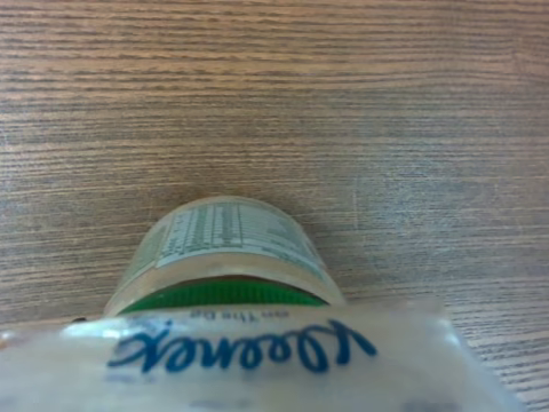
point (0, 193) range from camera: 124 millimetres
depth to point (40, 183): 127 millimetres
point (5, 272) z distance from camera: 126 millimetres
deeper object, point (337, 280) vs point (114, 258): point (337, 280)
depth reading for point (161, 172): 138 millimetres
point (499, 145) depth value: 178 millimetres
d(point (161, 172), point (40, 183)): 43 millimetres
